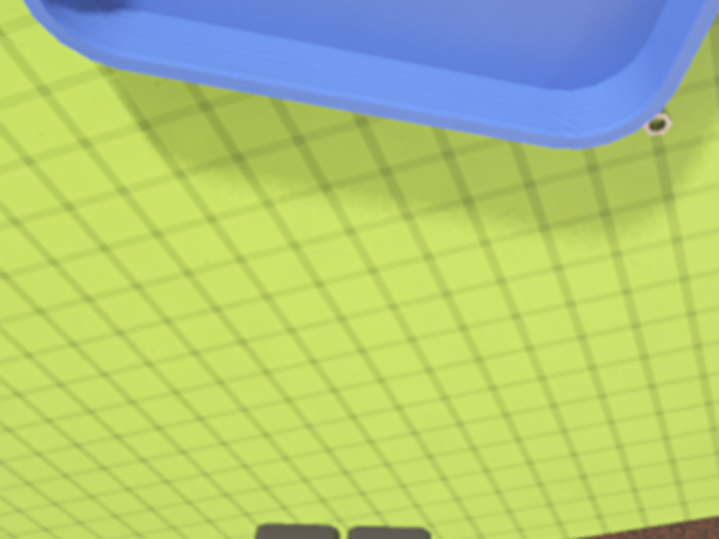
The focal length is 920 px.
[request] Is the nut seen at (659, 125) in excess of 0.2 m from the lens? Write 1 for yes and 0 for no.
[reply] 1
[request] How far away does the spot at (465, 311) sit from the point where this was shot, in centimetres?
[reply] 42.8 cm.
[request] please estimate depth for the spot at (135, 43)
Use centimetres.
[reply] 30.4 cm.
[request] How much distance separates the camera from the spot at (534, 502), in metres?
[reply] 0.558 m.
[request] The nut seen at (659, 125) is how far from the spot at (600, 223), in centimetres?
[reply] 5.5 cm.
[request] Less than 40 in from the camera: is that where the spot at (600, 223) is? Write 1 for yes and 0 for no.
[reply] 1
